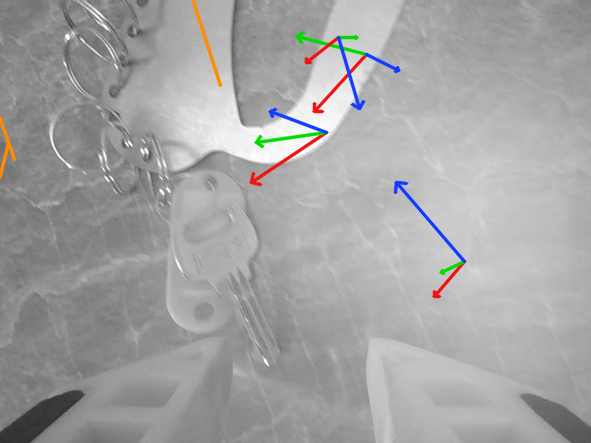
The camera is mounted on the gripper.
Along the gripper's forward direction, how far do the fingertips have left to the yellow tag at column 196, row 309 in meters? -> 0.019 meters
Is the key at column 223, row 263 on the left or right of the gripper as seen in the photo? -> left
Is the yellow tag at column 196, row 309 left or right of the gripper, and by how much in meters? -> left 0.032 meters
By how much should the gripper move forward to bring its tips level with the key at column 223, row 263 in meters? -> 0.021 meters
